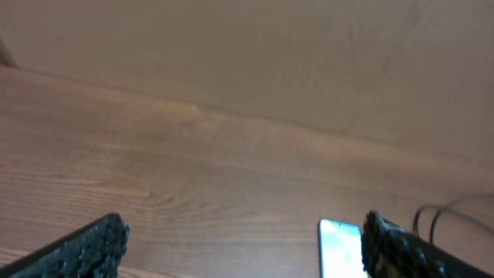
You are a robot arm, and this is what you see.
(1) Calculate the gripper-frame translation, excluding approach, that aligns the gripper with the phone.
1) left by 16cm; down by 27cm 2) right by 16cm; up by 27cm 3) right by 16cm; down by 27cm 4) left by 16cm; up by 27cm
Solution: 3
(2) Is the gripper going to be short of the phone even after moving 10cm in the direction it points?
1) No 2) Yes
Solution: 2
